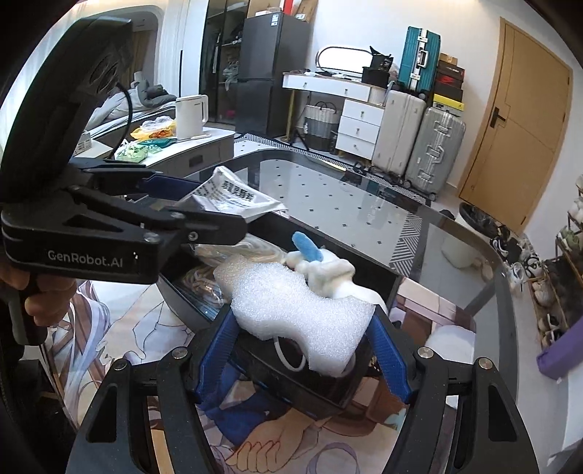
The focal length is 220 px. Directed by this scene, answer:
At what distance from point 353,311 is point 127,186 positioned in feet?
0.553

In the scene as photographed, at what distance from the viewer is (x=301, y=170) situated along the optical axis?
0.502 m

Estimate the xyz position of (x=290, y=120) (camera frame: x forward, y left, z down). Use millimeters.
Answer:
(2072, 130, -1396)

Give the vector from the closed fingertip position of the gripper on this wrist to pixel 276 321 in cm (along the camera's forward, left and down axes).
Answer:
(-2.6, 1.4, -0.4)

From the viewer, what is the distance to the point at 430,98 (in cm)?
122.4

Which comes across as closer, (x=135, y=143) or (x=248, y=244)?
(x=248, y=244)

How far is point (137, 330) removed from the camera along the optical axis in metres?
0.169

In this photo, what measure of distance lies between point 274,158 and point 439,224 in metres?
0.450

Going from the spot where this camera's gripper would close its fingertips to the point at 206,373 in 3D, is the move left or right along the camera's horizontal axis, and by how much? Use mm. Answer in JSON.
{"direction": "left", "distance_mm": 35}

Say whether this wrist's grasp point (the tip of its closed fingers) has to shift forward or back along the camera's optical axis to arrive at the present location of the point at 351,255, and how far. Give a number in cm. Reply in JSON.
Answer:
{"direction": "forward", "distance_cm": 6.0}

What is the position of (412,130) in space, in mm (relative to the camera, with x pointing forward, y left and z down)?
(1391, -848, -941)

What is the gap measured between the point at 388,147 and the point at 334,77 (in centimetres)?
77.7

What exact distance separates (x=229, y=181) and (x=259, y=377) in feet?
0.500

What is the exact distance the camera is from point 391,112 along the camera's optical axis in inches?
54.84

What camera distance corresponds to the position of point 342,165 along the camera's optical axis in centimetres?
177.0

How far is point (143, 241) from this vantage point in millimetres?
64

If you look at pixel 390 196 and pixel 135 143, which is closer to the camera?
pixel 390 196

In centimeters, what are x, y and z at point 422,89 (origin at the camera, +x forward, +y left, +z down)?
(118.0, -91.2, -124.6)

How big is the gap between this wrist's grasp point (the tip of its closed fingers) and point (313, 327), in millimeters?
32

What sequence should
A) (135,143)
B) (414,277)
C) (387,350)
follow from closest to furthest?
(387,350)
(414,277)
(135,143)

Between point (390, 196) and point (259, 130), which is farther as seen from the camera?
point (259, 130)

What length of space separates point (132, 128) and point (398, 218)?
1.739 m

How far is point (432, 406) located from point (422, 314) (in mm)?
220

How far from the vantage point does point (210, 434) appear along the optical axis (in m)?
0.120

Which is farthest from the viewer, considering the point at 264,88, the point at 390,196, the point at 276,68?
the point at 264,88

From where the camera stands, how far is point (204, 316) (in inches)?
4.82

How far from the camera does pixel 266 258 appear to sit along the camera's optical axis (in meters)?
0.177
